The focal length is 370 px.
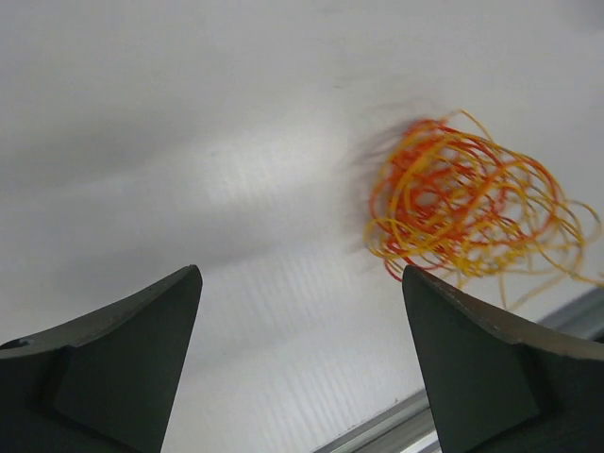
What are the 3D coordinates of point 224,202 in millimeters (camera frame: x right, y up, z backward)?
(-40, 22, -212)

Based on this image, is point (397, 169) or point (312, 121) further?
point (397, 169)

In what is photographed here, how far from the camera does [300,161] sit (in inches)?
8.71

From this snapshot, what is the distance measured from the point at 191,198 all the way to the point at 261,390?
129 millimetres

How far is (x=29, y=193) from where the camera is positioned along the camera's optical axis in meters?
0.18

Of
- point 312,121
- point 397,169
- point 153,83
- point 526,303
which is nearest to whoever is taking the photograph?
point 153,83

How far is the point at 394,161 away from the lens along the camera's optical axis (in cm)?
24.0

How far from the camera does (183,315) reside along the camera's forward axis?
5.10 inches

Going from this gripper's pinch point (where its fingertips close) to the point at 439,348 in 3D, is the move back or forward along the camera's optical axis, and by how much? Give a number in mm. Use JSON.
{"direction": "back", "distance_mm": 40}

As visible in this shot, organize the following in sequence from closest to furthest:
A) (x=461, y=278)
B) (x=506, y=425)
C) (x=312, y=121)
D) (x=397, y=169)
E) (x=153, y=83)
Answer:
(x=506, y=425)
(x=153, y=83)
(x=312, y=121)
(x=397, y=169)
(x=461, y=278)

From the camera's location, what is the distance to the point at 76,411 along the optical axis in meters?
0.07

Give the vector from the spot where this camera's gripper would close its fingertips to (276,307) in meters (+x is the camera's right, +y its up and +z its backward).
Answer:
(-0.009, -0.024, -0.082)

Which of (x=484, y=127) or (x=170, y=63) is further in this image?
(x=484, y=127)

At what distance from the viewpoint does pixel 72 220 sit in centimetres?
19.0

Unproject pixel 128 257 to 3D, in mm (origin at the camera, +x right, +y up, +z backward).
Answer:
(-90, -9, -201)

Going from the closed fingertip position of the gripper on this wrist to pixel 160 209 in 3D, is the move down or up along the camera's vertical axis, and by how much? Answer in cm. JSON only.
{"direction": "up", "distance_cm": 3.4}

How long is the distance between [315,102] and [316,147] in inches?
1.05

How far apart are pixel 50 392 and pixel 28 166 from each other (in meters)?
0.16

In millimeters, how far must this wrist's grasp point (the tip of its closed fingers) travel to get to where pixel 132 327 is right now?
69

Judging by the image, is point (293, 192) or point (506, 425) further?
point (293, 192)

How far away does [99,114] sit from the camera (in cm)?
18.5

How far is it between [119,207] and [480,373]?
0.18m

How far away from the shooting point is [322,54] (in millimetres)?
214

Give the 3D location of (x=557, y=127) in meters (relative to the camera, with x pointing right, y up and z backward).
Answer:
(0.209, 0.090, -0.279)

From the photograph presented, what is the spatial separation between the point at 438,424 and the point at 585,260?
0.983 ft

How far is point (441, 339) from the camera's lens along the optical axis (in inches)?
4.24

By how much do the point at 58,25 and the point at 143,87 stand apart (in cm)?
4.4
